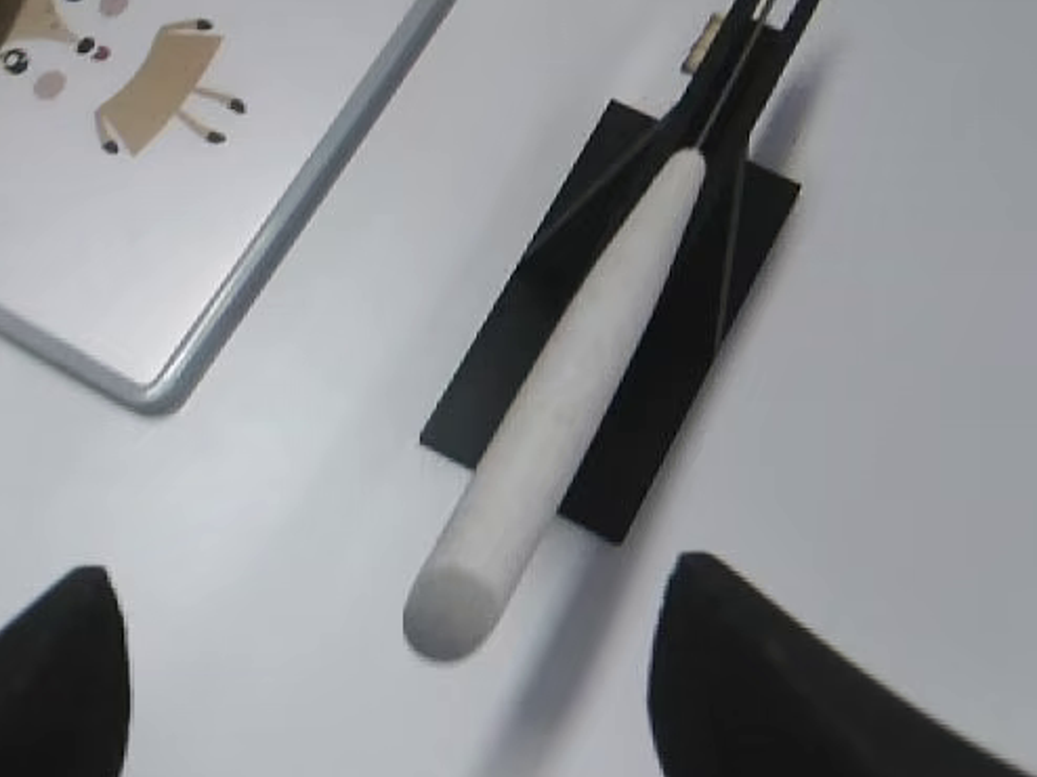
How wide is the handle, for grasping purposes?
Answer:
19 millimetres
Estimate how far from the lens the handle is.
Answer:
201 millimetres
